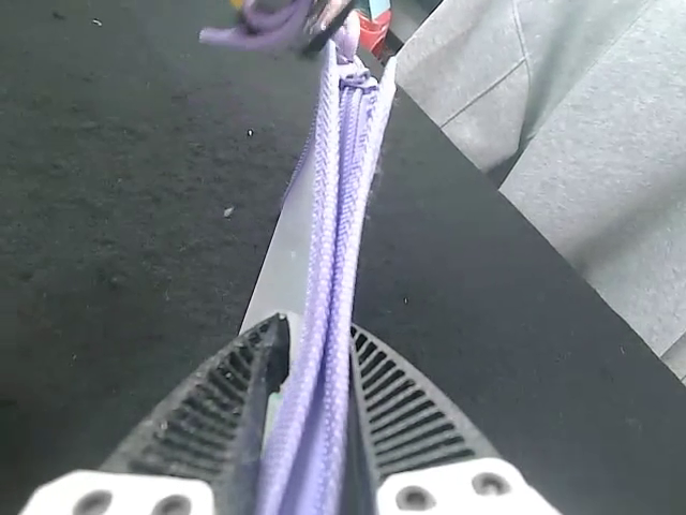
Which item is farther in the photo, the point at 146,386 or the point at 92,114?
the point at 92,114

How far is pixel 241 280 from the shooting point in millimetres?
311

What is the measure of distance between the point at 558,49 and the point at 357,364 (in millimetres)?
587

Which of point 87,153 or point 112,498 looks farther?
point 87,153

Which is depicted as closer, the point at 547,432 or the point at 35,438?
the point at 35,438

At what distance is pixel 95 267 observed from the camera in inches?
10.95

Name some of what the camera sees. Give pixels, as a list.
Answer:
- pouch (333, 215)

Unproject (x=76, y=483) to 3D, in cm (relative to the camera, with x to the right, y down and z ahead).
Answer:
(-4.0, 3.6, 7.4)

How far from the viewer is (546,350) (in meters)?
0.377

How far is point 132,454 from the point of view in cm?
8.5

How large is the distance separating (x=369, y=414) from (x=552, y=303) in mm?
373

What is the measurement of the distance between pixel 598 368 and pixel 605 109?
12.35 inches

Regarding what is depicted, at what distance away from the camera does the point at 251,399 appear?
0.101 metres

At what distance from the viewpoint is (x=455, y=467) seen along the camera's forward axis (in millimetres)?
81

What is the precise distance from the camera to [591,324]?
1.386 ft

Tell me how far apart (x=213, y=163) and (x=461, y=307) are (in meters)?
0.222

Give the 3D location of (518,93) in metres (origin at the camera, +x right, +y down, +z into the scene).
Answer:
(0.230, -0.199, 0.615)

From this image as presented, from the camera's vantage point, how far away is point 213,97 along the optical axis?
43.3cm
